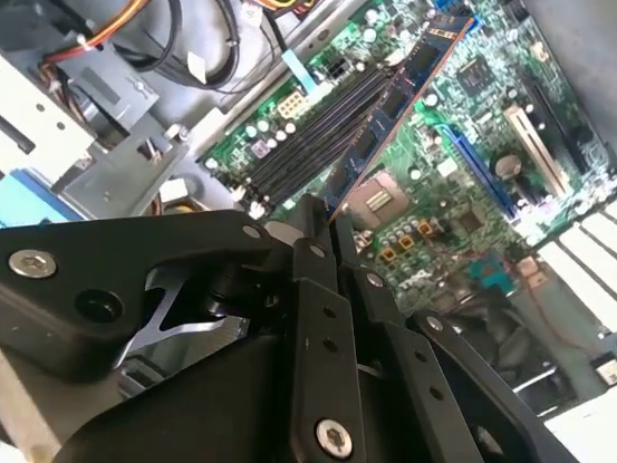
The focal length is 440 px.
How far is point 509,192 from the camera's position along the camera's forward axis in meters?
0.358

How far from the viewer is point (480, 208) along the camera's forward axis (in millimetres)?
365

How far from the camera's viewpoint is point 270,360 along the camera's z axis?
0.081 m

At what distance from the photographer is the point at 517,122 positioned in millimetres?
318

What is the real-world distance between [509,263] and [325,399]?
0.351 m

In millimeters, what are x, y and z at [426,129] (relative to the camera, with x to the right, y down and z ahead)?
(89, -76, 333)

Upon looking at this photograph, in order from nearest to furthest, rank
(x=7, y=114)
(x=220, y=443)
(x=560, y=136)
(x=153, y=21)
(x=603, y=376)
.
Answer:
(x=220, y=443), (x=7, y=114), (x=603, y=376), (x=153, y=21), (x=560, y=136)

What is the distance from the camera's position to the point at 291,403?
0.064 metres

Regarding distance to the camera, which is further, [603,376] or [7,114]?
[603,376]

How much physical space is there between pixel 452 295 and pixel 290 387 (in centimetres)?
35.8

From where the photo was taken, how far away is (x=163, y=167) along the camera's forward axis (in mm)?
290

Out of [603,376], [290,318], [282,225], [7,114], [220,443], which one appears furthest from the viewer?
[603,376]

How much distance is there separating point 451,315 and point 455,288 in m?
0.051

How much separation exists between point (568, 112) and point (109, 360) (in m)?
0.361

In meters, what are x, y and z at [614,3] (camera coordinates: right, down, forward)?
(0.149, -0.111, 0.216)

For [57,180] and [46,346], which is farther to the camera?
[57,180]

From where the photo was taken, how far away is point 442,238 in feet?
1.237

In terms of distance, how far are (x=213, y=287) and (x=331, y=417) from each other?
4.9cm

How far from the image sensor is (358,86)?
1.028ft

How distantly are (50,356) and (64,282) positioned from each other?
1.1cm

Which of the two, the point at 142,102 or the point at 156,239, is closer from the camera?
the point at 156,239

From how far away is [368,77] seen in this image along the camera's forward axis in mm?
310

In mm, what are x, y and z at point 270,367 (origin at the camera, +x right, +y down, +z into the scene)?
(-7, 25, 79)
